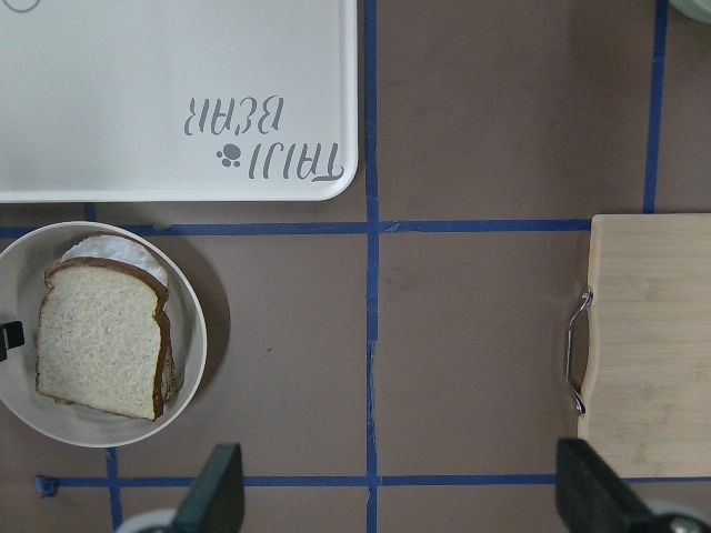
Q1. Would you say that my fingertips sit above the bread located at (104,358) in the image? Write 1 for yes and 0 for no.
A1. 0

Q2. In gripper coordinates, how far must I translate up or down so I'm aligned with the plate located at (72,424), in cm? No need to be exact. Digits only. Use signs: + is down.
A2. +12

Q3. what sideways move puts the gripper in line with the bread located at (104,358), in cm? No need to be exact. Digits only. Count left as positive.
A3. +22

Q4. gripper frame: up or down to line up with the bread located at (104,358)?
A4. down

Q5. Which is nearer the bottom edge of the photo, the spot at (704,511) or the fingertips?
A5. the spot at (704,511)

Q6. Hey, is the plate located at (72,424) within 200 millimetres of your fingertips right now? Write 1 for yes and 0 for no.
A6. 0

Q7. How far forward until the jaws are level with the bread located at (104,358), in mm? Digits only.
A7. 263

